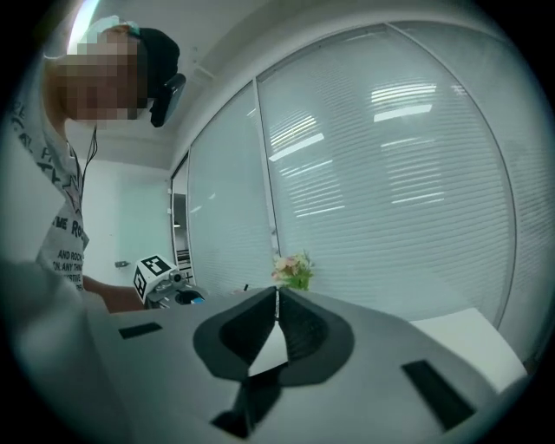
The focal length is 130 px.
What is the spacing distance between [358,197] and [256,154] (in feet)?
1.914

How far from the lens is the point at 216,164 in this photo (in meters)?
0.932

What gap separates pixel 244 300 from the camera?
82 mm

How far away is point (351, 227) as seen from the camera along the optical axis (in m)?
0.448

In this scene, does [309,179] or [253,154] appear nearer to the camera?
[309,179]

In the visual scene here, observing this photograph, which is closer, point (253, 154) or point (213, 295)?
point (253, 154)

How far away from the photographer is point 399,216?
35.4cm

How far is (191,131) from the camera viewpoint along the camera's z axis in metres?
1.339

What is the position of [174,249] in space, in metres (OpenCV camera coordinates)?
(-1.656, 0.414, 1.719)

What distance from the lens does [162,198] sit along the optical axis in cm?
166.7

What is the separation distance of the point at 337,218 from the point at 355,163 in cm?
22.4

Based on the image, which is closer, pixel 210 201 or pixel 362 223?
pixel 362 223

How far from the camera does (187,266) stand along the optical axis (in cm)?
199.7

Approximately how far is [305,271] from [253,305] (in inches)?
15.73

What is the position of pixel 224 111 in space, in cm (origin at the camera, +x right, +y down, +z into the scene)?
(-50.2, -101.7, 91.8)

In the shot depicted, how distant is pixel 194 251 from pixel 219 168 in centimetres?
83.8

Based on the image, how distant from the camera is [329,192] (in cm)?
48.8
